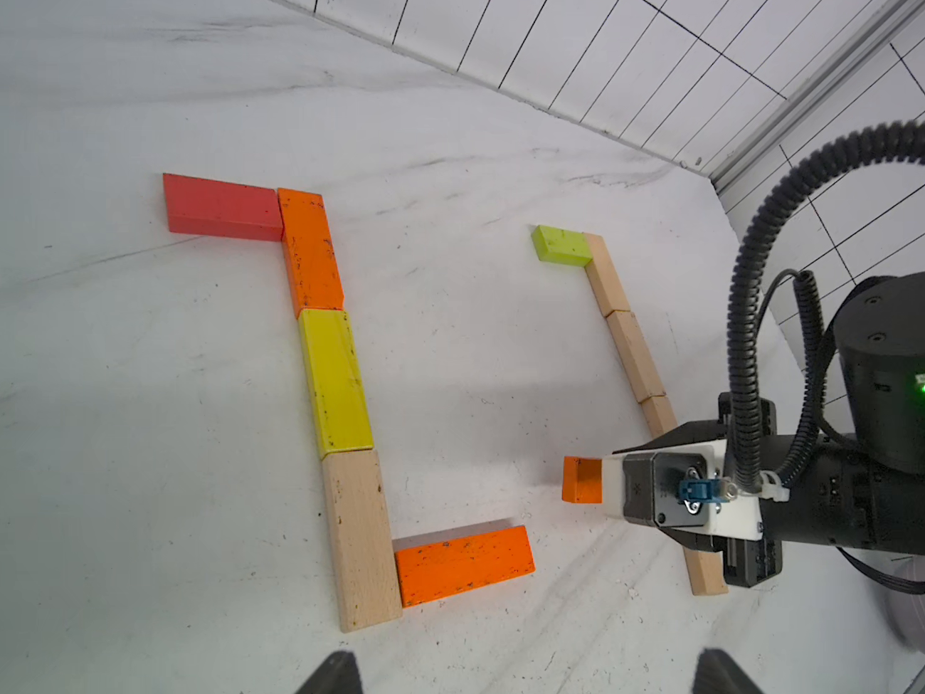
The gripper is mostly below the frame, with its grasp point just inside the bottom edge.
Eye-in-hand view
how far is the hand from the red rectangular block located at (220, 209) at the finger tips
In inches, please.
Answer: Approx. 12.0 inches
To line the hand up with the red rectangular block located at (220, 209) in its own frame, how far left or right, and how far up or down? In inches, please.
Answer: 7.0 inches to the left / 2.1 inches up
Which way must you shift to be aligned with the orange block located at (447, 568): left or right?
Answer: Left
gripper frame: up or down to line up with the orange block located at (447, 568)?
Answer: Down
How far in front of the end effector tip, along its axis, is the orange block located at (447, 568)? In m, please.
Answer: Approx. 0.147 meters
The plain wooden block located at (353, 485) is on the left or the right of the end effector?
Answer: Left
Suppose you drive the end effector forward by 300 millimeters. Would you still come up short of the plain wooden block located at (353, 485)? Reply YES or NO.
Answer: NO
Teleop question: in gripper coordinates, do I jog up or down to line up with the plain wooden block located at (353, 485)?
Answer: Down
